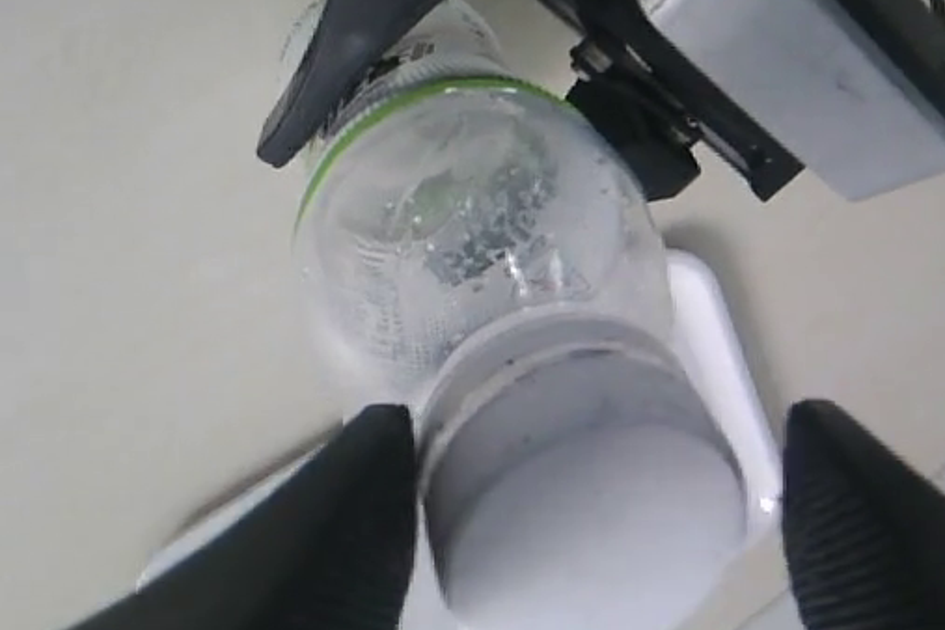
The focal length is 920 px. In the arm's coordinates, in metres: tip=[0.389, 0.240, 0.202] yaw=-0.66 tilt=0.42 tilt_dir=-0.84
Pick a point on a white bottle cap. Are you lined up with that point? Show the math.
White bottle cap: pixel (576, 543)
Going straight down, the gripper lands at: (606, 471)
Error right in the image ≈ -0.007 m
Error up in the image ≈ -0.002 m
Image right, in the arm's axes = (cos(yaw), sin(yaw)) = (cos(-0.66), sin(-0.66)) = (0.790, -0.613)
Image up, in the arm's axes = (-sin(yaw), cos(yaw)) = (0.613, 0.790)
Move = error right * image right + error up * image up = -0.007 * (0.790, -0.613) + (-0.002) * (0.613, 0.790) = (-0.007, 0.003) m
New position = tip + move = (0.389, 0.240) + (-0.007, 0.003) = (0.382, 0.243) m
Distance to move = sqrt((-0.007)^2 + 0.003^2) = 0.008 m
Lined up (within 0.02 m)? 0.008 < 0.02, so yes
